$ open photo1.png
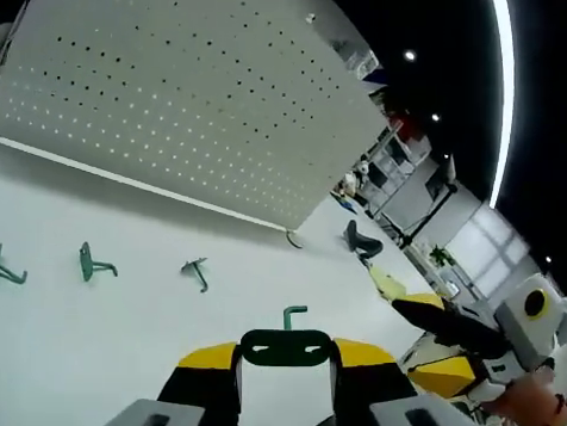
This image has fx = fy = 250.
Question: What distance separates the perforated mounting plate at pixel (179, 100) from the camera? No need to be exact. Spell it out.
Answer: Thirty-two centimetres

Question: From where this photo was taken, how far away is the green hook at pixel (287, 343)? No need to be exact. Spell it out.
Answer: Ten centimetres

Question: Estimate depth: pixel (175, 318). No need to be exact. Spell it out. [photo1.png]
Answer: Twenty-five centimetres

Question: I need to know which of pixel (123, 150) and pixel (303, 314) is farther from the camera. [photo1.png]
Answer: Pixel (303, 314)

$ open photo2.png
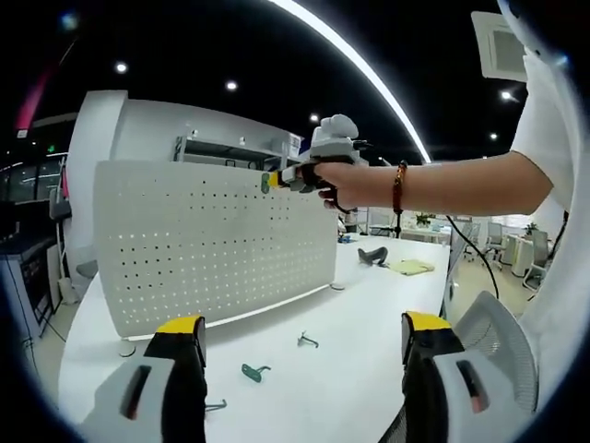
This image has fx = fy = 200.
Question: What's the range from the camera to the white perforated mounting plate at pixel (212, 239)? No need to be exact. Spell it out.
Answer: Thirty-nine centimetres

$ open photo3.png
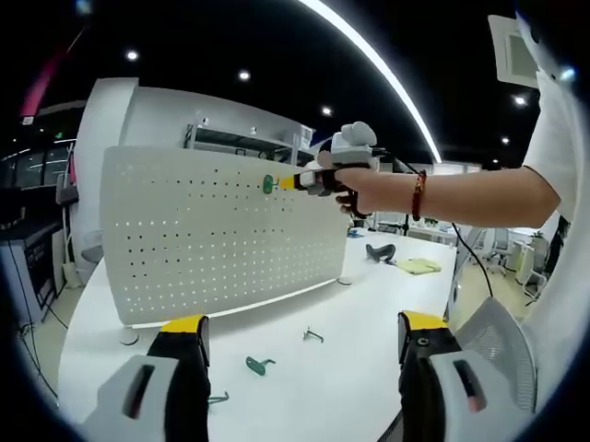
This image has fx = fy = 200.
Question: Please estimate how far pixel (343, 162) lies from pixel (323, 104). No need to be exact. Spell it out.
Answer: Three hundred seventy-one centimetres

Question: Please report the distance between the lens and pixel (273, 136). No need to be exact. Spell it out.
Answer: Three hundred twenty-one centimetres

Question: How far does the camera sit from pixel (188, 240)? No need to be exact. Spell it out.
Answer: Thirty-four centimetres

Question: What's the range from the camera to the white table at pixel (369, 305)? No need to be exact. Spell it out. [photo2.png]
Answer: Fifty-four centimetres

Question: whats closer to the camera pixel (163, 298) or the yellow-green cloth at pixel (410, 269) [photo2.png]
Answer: Pixel (163, 298)

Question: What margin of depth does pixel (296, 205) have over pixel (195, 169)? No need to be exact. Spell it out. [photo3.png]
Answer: Nineteen centimetres

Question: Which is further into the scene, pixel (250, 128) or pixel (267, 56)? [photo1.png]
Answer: Pixel (250, 128)

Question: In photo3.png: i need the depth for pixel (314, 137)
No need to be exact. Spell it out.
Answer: Three hundred ninety-five centimetres

